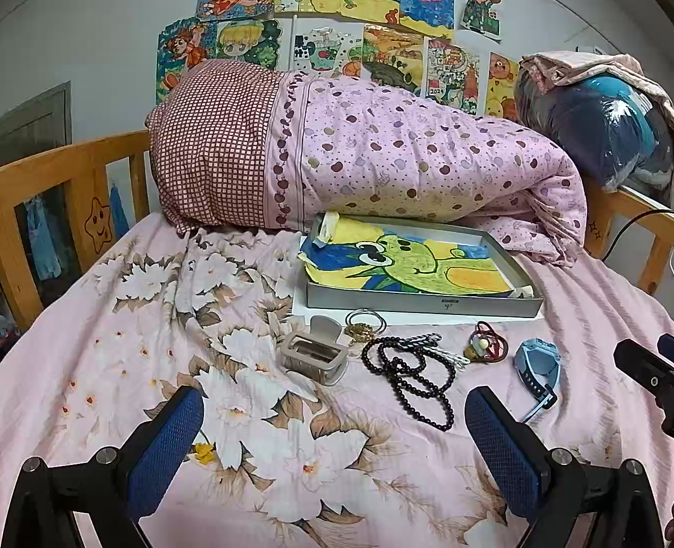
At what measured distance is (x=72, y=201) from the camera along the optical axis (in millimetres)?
348

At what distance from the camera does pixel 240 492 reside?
169 mm

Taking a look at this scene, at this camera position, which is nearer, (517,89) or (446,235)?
(446,235)

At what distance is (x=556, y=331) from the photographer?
0.356 meters

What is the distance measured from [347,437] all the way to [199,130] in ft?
1.793

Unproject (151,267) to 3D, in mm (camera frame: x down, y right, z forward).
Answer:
(-16, -299, 437)

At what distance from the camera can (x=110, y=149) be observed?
434 mm

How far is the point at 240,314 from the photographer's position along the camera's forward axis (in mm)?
350

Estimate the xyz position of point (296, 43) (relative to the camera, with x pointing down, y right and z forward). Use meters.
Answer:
(-0.892, -0.149, 0.947)

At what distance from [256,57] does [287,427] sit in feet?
4.029

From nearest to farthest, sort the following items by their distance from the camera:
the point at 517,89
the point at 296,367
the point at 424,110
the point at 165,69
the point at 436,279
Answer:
1. the point at 296,367
2. the point at 436,279
3. the point at 424,110
4. the point at 517,89
5. the point at 165,69

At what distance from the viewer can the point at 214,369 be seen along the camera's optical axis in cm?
26.8

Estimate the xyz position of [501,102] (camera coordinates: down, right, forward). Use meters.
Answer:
(-0.820, 0.769, 1.151)

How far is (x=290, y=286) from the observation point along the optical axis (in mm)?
423

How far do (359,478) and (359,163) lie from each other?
45.9 centimetres

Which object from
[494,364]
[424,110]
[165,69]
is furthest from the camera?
[165,69]

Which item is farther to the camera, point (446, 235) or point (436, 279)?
point (446, 235)

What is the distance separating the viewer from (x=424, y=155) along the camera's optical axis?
1.665 ft

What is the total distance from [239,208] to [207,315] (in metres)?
0.257

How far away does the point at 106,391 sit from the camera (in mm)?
217

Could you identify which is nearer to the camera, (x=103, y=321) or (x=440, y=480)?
(x=440, y=480)

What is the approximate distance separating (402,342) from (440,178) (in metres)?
0.319

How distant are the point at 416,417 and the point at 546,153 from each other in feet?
1.830
